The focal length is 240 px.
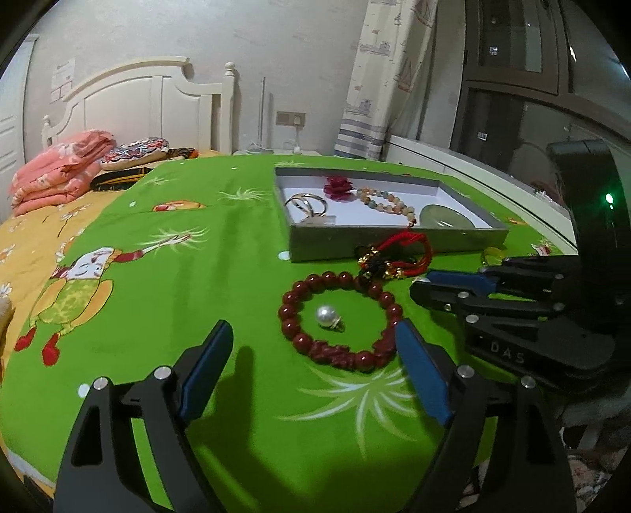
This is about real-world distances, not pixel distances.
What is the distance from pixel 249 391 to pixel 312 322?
5.9 cm

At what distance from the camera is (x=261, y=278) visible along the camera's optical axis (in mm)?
177

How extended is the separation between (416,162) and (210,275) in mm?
888

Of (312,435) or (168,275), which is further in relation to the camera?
(168,275)

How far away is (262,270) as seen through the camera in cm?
18.5

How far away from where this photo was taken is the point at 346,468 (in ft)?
0.256

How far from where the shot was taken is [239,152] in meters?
1.287

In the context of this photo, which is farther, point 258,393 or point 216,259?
point 216,259

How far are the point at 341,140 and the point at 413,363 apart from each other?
1.270m

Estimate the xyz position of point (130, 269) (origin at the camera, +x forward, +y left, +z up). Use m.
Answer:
(0.164, 0.157, -0.008)

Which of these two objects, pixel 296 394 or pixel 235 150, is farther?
pixel 235 150

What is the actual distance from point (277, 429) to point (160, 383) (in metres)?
0.059

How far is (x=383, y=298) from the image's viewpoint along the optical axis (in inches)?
6.42

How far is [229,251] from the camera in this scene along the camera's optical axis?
19.9 centimetres

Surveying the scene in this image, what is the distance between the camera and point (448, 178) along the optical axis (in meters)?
0.585

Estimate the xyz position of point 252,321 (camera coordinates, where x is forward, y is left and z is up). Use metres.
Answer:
(0.145, 0.038, -0.038)

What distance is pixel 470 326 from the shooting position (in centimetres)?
9.9

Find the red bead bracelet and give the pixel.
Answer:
[339, 316]
